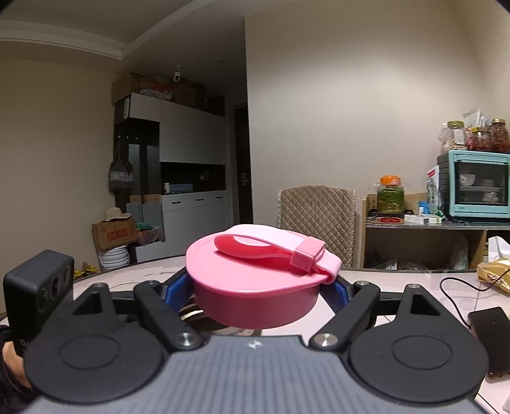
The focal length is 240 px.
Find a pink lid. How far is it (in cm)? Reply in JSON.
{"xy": [255, 287], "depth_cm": 10.5}
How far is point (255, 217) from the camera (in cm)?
158.3
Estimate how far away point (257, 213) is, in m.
1.57
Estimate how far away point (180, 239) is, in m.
2.52
